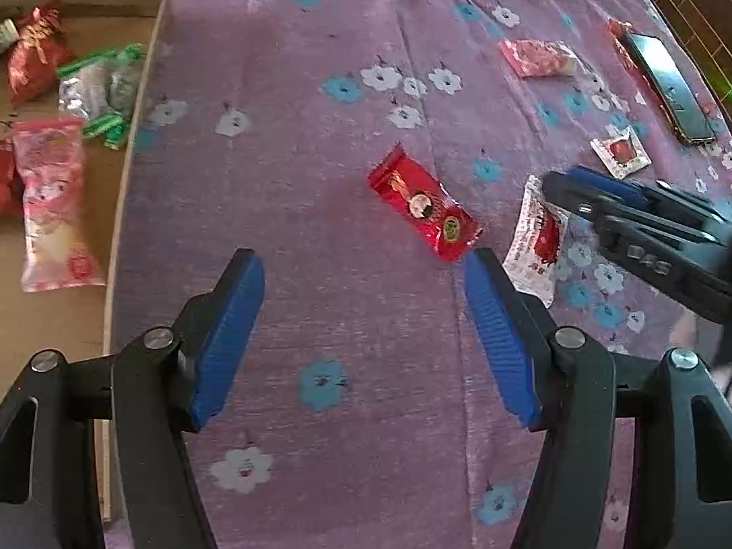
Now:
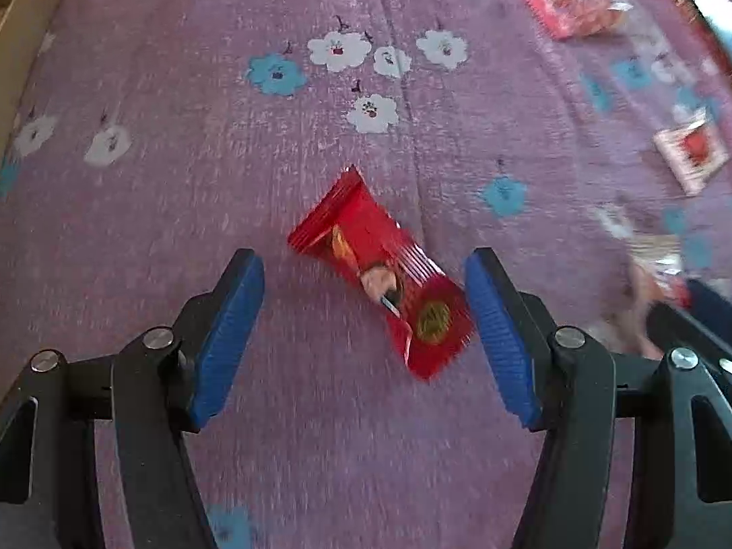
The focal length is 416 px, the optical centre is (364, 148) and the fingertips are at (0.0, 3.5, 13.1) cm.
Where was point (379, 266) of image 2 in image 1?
[421, 193]
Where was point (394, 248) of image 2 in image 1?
[428, 186]
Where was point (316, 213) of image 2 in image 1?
[379, 169]
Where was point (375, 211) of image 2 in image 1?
[416, 167]
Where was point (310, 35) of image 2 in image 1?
[361, 66]
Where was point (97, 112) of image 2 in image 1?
[220, 101]
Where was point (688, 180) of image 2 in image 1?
[612, 172]
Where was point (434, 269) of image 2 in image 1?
[451, 201]
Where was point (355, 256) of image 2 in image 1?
[407, 188]
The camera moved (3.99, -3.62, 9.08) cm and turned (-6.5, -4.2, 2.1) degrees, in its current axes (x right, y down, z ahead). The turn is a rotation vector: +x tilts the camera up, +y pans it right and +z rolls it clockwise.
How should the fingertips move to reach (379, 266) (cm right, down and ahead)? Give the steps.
Match in image 1: (421, 193)
Lens distortion: small
Without the rotation = (421, 193) rotated by (6.5, 4.2, -2.1) degrees = (453, 143)
Shift in y = 143 - 266 = -123 px
Pixels from centre = 143 - 148 = -5 px
Depth = (focal length · move down - pixels from centre · move ahead) / shift = (416 · (-3.62) - (-5) · 9.08) / (-123) = (-1505.92 - (-45.4)) / (-123) = -1460.52 / (-123) = 11.9 cm
Right of the camera = (x - centre x) · depth / focal length = (379 - 364) · 11.9 / 416 = 0.4 cm
Down from the camera = (y - centre y) · depth / focal length = (266 - 148) · 11.9 / 416 = 3.4 cm
From the fingertips = (right, down, depth) - fingertips = (0.4, 3.4, 11.9) - (0.0, 3.5, 13.1) = (0.4, -0.1, -1.2) cm
Between the fingers? yes
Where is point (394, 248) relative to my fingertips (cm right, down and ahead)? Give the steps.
Match in image 1: (428, 186)
Lens distortion: small
Without the rotation = (428, 186) rotated by (6.5, 4.2, -2.1) degrees = (460, 136)
Shift in y = 136 - 248 = -112 px
Pixels from centre = 136 - 148 = -12 px
Depth = (focal length · move down - pixels from centre · move ahead) / shift = (416 · (-3.62) - (-12) · 9.08) / (-112) = (-1505.92 - (-108.96)) / (-112) = -1396.96 / (-112) = 12.5 cm
Right of the camera = (x - centre x) · depth / focal length = (394 - 364) · 12.5 / 416 = 0.9 cm
Down from the camera = (y - centre y) · depth / focal length = (248 - 148) · 12.5 / 416 = 3.0 cm
From the fingertips = (right, down, depth) - fingertips = (0.9, 3.0, 12.5) - (0.0, 3.5, 13.1) = (0.9, -0.5, -0.6) cm
Between the fingers? yes
